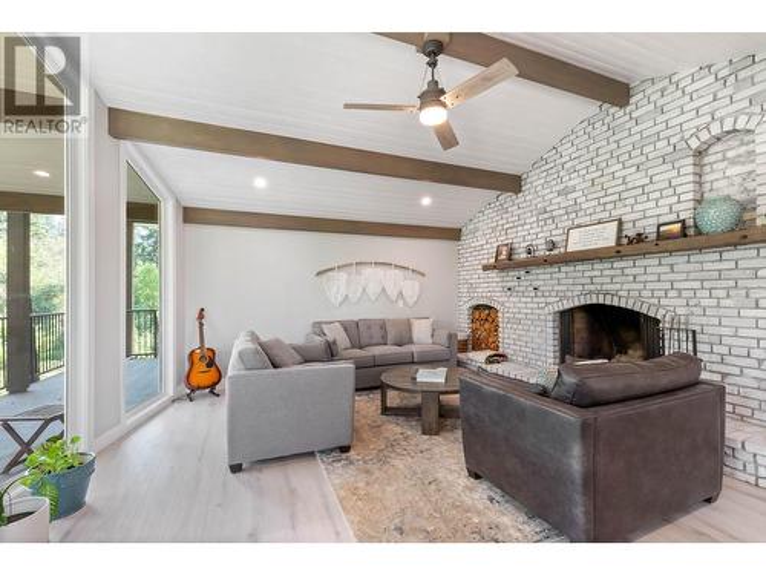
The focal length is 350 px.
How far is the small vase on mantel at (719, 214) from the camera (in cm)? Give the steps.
Opposite edges: (693, 214), (743, 214)
Physical span ≈ 36.7 cm
Span in pixels = 743 - 693 = 50 px
Distance from the camera = focal length × physical span / span in pixels = 350 × 36.7 / 50 = 256.9 cm
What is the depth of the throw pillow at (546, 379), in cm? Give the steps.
Opposite edges: (548, 366), (548, 393)
Physical span ≈ 14.8 cm
Span in pixels = 393 - 366 = 27 px
Distance from the camera = focal length × physical span / span in pixels = 350 × 14.8 / 27 = 191.9 cm
